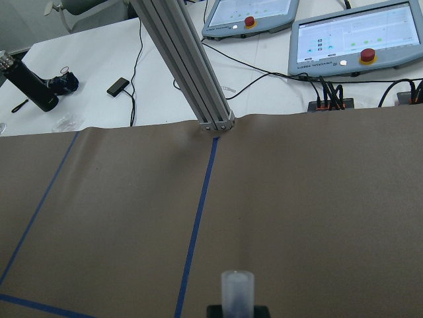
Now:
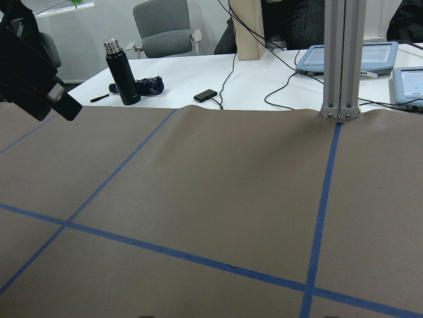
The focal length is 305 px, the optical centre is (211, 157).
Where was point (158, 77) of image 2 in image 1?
[69, 73]
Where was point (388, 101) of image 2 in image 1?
[286, 68]
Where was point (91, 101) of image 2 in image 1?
[12, 111]
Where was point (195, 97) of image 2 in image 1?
[108, 91]
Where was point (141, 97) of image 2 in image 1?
[59, 97]
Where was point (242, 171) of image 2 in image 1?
[131, 213]
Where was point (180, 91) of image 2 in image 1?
[95, 82]
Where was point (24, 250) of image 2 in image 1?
out of view
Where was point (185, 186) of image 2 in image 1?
[85, 237]
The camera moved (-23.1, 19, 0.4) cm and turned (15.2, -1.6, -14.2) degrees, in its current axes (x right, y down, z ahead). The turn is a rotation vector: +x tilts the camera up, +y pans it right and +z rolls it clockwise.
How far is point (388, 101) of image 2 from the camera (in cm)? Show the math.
Same point in image 1: (286, 68)
Lens distortion: small
With the camera's turn undone = (286, 68) rotated by (-15.2, 1.6, 14.2) degrees = (302, 172)
Disparity in x = 302 - 388 = -86 px
Pixels from centre = 302 - 211 = 91 px
Depth = (focal length * move right - pixels from centre * move ahead) / disparity = (305 * (-23.1) - 91 * 0.4) / (-86) = (-7045.5 - 36.4) / (-86) = -7081.9 / (-86) = 82.3 cm
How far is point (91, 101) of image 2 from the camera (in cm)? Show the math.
Same point in image 1: (12, 111)
Lens distortion: small
With the camera's turn undone = (12, 111) rotated by (-15.2, 1.6, 14.2) degrees = (35, 147)
Disparity in x = 35 - 91 = -56 px
Pixels from centre = 35 - 211 = -176 px
Depth = (focal length * move right - pixels from centre * move ahead) / disparity = (305 * (-23.1) - (-176) * 0.4) / (-56) = (-7045.5 - (-70.4)) / (-56) = -6975.1 / (-56) = 124.6 cm
